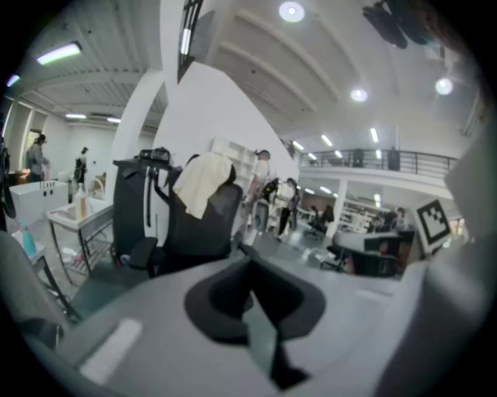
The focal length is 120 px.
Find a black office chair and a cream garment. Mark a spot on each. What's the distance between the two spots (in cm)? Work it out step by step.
Black office chair: pixel (194, 226), depth: about 71.5 cm
Cream garment: pixel (204, 182), depth: about 71.7 cm
Difference across the image: about 29.3 cm
Depth difference = 71.7 - 71.5 = 0.2 cm
Total distance = sqrt(difference across the image^2 + depth difference^2) = sqrt(29.3^2 + 0.2^2) = 29.3 cm
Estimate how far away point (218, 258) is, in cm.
78.9
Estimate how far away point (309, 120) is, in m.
4.909
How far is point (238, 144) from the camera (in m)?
2.298
